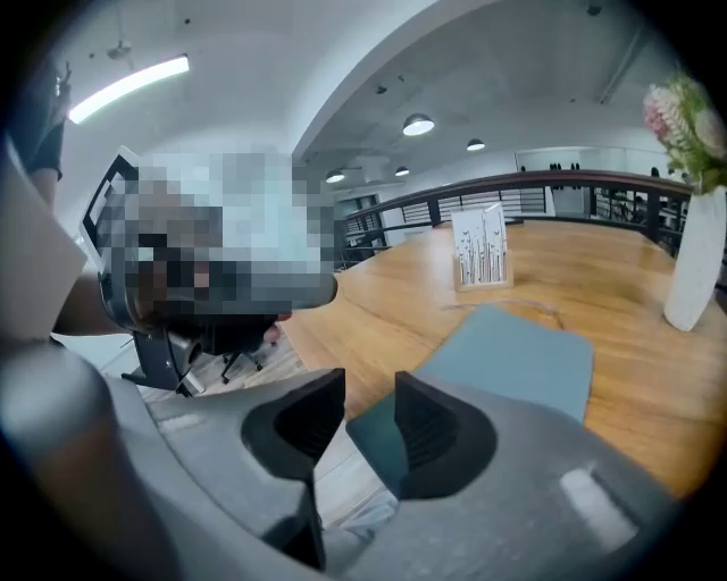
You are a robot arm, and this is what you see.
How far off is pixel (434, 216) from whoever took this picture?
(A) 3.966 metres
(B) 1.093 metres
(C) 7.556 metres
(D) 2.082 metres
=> (B) 1.093 metres
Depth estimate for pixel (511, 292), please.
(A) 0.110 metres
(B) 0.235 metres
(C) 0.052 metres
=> (B) 0.235 metres
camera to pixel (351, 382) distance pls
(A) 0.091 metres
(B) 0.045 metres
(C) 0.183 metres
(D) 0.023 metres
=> (C) 0.183 metres
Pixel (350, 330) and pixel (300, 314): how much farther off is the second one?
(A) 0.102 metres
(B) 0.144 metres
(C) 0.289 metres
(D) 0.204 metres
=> (A) 0.102 metres
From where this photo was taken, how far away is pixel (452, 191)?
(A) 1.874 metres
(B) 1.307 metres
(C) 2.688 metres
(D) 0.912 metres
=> (D) 0.912 metres
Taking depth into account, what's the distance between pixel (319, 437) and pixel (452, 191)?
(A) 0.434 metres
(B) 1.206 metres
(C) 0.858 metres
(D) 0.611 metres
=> (B) 1.206 metres
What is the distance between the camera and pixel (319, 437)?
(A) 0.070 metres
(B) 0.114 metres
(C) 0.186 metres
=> (A) 0.070 metres
